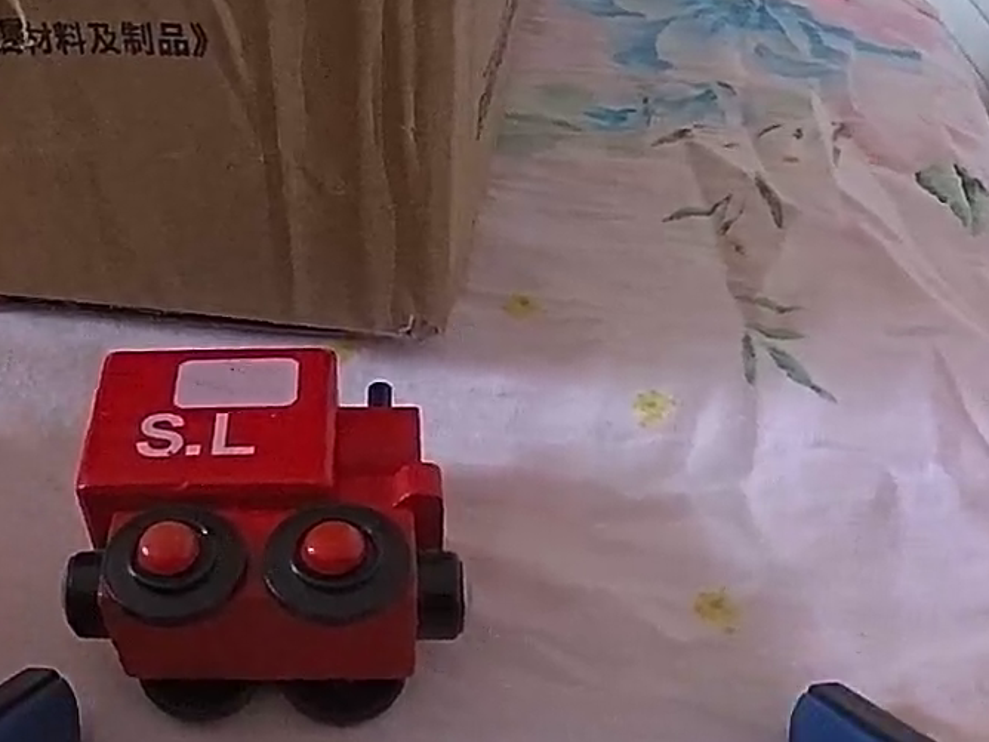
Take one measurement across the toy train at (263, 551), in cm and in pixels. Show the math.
Physical size: about 4.9 cm
Opposite edges: (261, 688), (268, 351)
Size in the image = sqrt((268 - 261)^2 + (688 - 351)^2) = 337 px
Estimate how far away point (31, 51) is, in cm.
15.6
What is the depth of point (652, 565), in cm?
16.9
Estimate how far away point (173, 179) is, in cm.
17.1
